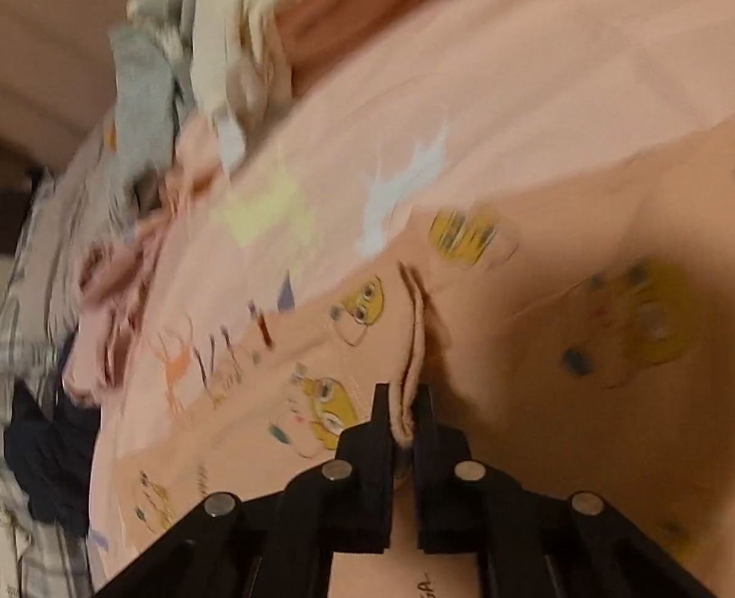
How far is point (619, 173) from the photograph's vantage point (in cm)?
10.6

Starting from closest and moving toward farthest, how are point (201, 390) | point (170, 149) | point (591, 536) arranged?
point (591, 536) → point (201, 390) → point (170, 149)

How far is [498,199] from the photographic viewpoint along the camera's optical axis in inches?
5.41

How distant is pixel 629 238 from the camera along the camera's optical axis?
0.096 m

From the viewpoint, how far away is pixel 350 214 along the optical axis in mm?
191

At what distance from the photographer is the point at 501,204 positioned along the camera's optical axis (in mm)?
135

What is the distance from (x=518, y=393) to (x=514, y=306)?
29 millimetres

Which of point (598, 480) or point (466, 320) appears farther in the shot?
point (466, 320)

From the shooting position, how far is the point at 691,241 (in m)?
0.081

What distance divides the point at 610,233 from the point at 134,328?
42.6cm

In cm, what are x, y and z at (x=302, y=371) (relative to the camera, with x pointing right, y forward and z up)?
(-3.2, 17.7, -3.4)

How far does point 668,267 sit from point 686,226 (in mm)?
16

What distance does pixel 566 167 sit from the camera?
12.4 cm

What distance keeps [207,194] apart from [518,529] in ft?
1.181

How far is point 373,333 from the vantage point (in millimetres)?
154

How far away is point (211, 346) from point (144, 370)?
114mm

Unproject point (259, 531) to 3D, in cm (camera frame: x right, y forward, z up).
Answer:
(-2.4, 6.6, -4.8)

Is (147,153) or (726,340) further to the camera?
(147,153)

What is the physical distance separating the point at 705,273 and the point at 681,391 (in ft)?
0.115

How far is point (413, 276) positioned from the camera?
0.150m

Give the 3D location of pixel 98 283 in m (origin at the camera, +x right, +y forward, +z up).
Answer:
(-0.302, 0.346, 0.017)

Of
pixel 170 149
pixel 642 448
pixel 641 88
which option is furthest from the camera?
pixel 170 149

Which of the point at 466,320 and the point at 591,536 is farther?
the point at 466,320
